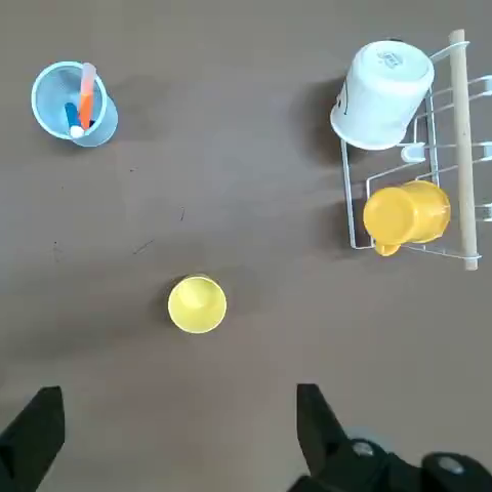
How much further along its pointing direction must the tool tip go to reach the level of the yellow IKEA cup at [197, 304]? 16.0 inches
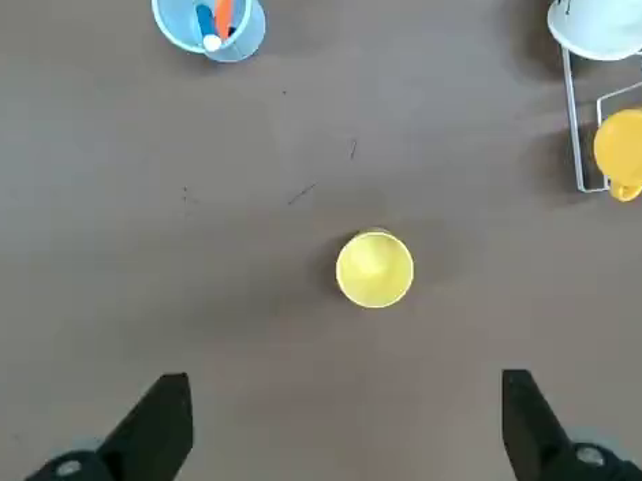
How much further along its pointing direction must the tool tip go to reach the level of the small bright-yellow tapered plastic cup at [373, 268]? 16.1 inches
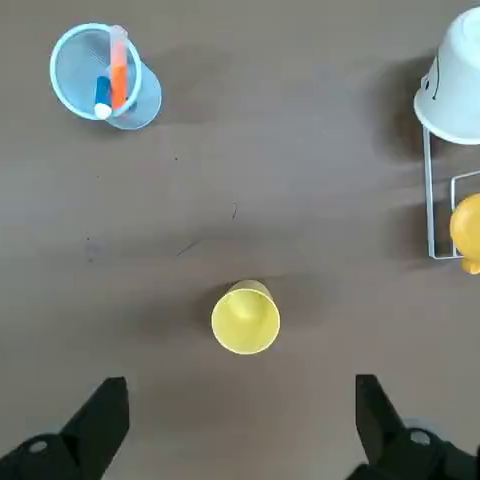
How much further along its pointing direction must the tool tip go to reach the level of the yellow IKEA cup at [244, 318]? 12.5 inches
